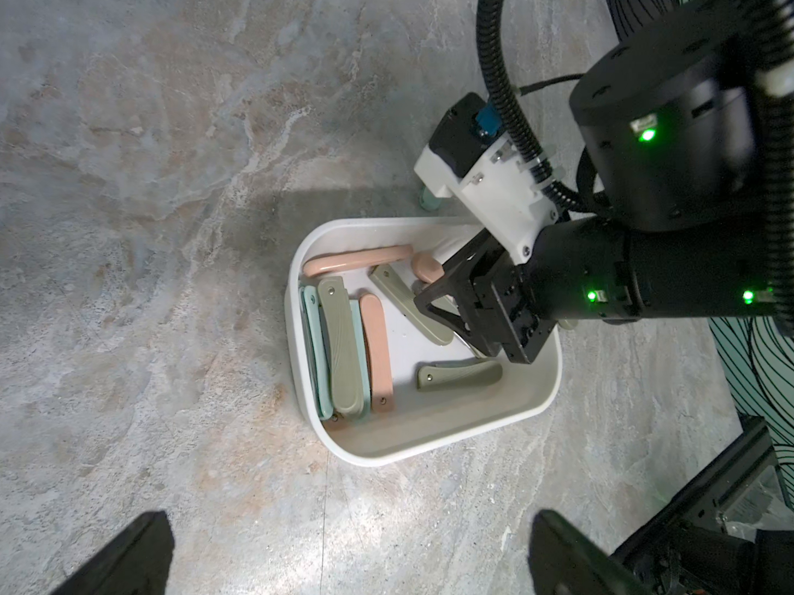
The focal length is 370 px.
The white rounded plastic storage box at pixel x=423, y=443 is at a depth of 0.262 m.
For the fingers to line up with the white rounded plastic storage box at pixel x=423, y=443, the hand should shift 0.056 m to the right.
